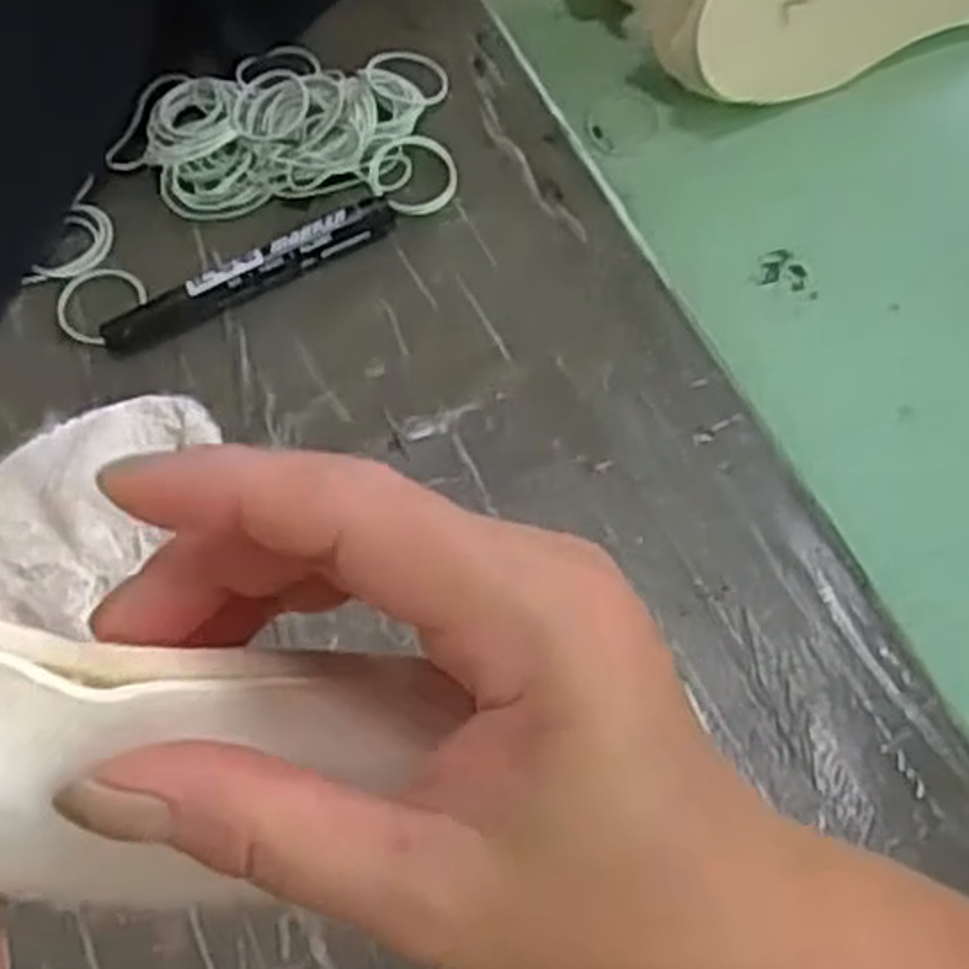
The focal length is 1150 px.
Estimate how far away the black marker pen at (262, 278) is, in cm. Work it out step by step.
Edge pixels: (103, 345), (393, 207)
Physical size across the view ≈ 15.1 cm
Apparent size = √((393 - 103)² + (345 - 207)²) = 321 px
Distance from the camera = focal length · physical size / apparent size = 1150 · 15.1 / 321 = 54.1 cm
